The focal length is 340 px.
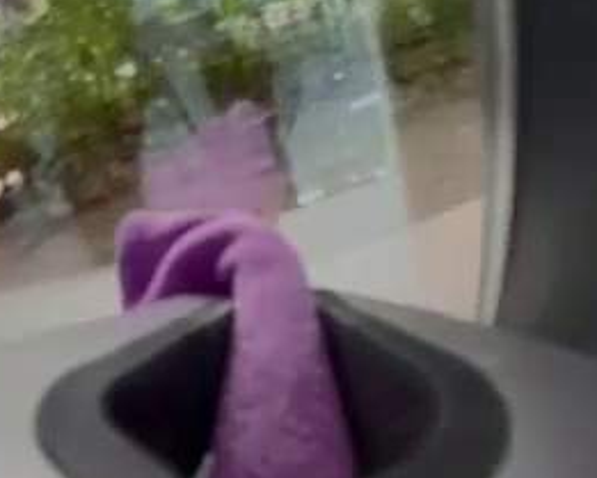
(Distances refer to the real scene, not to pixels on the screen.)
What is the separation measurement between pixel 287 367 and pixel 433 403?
0.041 metres

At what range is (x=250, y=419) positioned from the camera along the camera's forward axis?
90 millimetres

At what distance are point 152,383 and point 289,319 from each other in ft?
0.135

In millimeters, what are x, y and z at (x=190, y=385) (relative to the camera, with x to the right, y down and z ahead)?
(-27, 40, 91)

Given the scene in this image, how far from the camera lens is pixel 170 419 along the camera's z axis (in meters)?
0.087

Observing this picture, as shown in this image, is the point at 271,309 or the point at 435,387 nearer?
the point at 435,387

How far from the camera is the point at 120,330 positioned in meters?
0.082

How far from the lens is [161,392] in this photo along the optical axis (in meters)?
0.081

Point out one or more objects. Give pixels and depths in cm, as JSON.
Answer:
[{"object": "purple cloth", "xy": [257, 408], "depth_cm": 9.1}]

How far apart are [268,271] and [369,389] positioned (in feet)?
0.143

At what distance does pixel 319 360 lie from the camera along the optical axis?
0.100m

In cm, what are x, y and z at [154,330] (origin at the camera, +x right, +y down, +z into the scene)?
(-3.5, 2.4, 8.4)

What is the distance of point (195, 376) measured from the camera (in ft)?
0.299

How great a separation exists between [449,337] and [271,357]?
45 millimetres

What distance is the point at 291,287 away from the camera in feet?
0.352

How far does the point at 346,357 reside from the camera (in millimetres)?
100

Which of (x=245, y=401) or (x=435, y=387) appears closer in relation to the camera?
(x=435, y=387)
